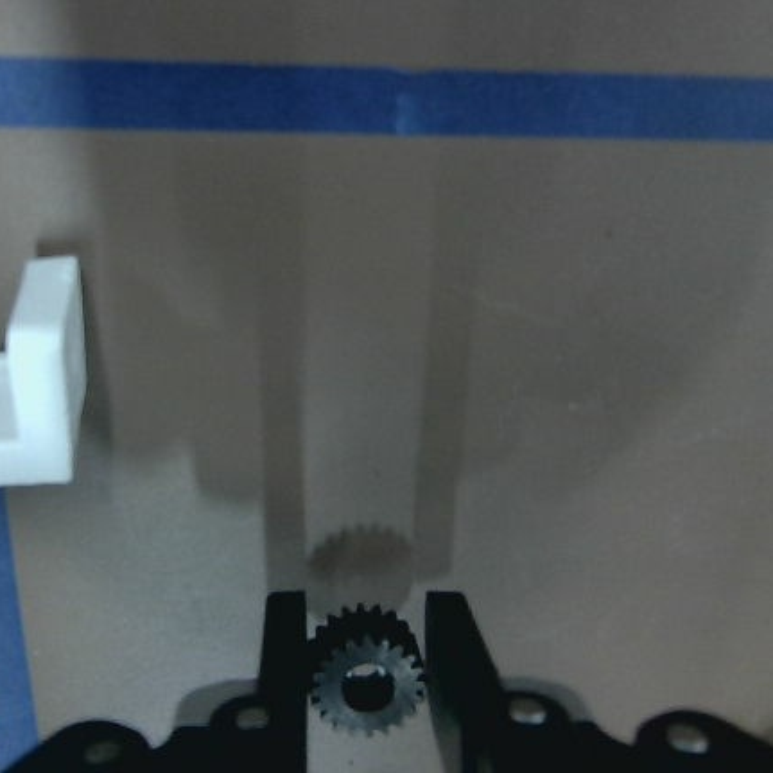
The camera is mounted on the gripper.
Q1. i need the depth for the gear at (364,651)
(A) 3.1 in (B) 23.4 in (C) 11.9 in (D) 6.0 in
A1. D

